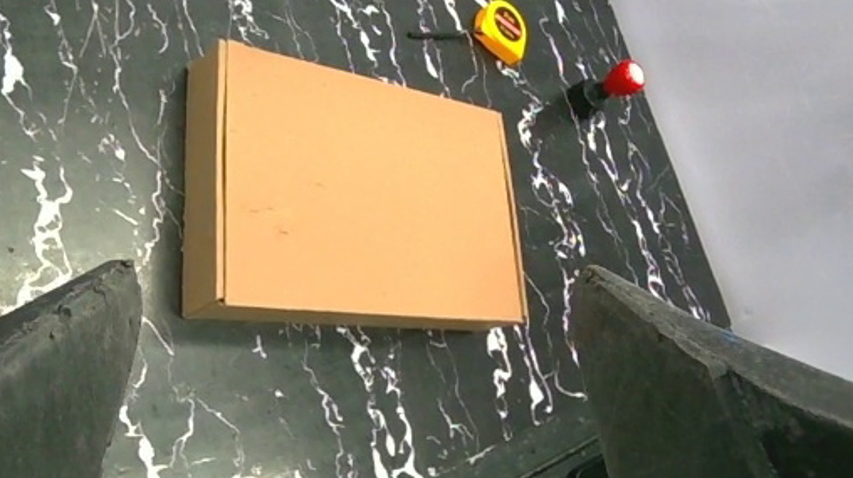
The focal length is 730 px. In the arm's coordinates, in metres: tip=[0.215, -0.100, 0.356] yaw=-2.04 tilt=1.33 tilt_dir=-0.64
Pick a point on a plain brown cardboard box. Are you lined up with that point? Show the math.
Plain brown cardboard box: at (350, 205)
Where the gripper would land if lowered vertically: (13, 413)
Gap right in the image ≈ 0.183 m
Gap up in the image ≈ 0.145 m
Image right, in the arm's axes = (cos(yaw), sin(yaw)) = (cos(-2.04), sin(-2.04)) = (-0.452, -0.892)
Image up, in the arm's axes = (-sin(yaw), cos(yaw)) = (0.892, -0.452)
Move = gap right × image right + gap up × image up = 0.183 × (-0.452, -0.892) + 0.145 × (0.892, -0.452) = (0.047, -0.229) m
New position = tip + move = (0.215, -0.100) + (0.047, -0.229) = (0.262, -0.329) m
Distance to move = √(0.047² + (-0.229)²) = 0.234 m
Lined up (within 0.02 m)? 0.234 ≥ 0.02, so no
